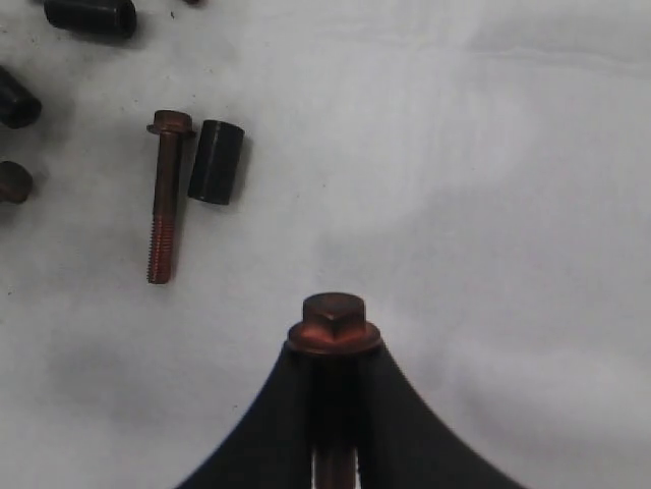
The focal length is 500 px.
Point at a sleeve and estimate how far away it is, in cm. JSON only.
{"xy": [215, 161], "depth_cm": 19.8}
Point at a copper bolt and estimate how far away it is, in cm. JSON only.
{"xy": [335, 324], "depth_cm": 9.5}
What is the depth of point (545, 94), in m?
0.205
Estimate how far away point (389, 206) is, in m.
0.207
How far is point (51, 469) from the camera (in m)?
0.209
